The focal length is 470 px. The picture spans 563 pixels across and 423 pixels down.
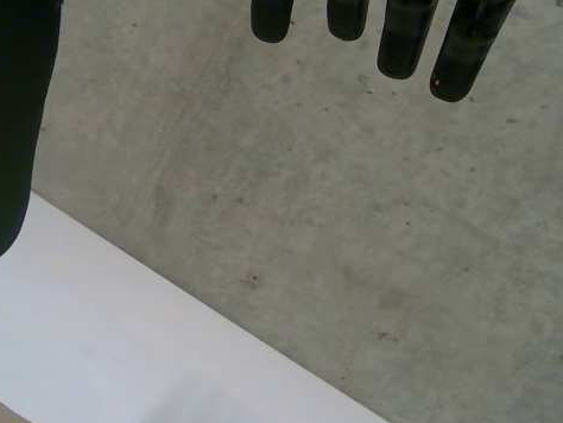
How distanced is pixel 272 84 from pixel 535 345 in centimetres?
50.4

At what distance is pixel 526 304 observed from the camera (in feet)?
2.103

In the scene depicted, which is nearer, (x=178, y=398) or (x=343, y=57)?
(x=178, y=398)

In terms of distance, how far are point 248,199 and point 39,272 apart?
0.297 metres

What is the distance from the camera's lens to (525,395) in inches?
25.76

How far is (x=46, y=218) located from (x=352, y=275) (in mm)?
468

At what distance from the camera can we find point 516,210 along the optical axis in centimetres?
63.1

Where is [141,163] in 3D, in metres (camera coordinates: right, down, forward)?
(-0.216, -0.075, 0.713)

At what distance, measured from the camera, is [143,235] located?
0.726 meters

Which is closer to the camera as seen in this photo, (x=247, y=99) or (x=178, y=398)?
(x=178, y=398)

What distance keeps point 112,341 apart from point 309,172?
1.123 feet

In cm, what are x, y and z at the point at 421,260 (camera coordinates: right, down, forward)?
(19.2, 6.8, 65.9)

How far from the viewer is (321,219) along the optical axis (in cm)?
67.6

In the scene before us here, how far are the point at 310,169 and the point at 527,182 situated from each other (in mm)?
284

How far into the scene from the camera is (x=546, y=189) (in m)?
0.621

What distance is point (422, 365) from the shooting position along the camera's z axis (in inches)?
26.55

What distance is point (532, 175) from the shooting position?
2.041 feet

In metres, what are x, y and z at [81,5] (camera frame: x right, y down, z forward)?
(-0.311, -0.320, 0.701)

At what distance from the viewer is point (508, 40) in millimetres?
608

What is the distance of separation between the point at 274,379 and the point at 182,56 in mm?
479

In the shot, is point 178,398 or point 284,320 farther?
point 284,320
